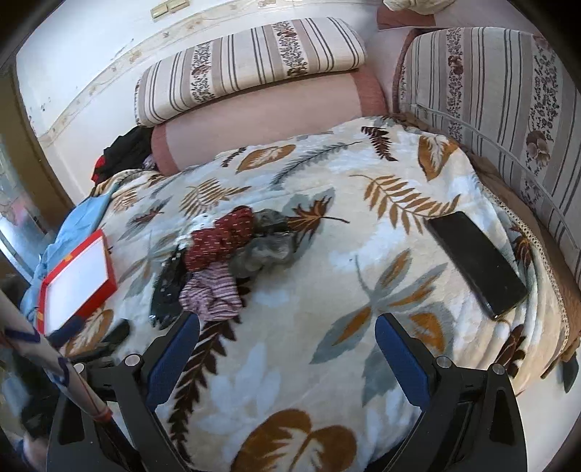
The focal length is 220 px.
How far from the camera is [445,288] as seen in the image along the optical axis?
188mm

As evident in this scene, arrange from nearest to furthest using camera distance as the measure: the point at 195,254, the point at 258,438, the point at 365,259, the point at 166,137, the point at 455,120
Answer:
the point at 258,438 < the point at 195,254 < the point at 365,259 < the point at 455,120 < the point at 166,137

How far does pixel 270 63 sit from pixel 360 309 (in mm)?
627

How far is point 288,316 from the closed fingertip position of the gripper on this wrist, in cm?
9.5

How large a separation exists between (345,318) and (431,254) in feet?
0.427

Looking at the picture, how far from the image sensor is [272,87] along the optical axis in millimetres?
521

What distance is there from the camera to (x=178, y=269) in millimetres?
257

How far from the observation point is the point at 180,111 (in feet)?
1.740

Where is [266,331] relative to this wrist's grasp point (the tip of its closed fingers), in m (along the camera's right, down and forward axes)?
(-0.021, 0.045, 0.084)

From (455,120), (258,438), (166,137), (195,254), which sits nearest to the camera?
(258,438)

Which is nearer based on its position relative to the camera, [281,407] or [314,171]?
[281,407]

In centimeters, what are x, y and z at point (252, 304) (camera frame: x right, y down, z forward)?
(-3.8, 6.0, 23.9)

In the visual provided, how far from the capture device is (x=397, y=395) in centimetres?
14.2

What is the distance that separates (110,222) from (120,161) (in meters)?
0.373

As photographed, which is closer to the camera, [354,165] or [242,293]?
[242,293]

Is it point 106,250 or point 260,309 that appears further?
point 106,250

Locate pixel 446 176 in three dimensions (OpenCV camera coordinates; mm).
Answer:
(276, -128, 297)

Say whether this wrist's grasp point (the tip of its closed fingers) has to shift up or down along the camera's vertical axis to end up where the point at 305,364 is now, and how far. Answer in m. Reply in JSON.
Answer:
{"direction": "down", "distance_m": 0.067}

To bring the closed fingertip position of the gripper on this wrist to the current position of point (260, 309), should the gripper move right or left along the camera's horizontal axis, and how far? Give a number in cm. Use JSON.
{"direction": "left", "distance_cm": 2.9}

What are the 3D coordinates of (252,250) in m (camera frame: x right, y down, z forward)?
(-0.035, 0.000, 0.230)

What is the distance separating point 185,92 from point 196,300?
599 millimetres

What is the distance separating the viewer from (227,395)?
0.173 metres

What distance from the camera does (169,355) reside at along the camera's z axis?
0.241 feet

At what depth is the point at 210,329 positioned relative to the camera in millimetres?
226

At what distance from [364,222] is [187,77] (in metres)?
0.652

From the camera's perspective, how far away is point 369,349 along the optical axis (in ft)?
0.581

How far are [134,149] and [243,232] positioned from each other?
2.694 ft
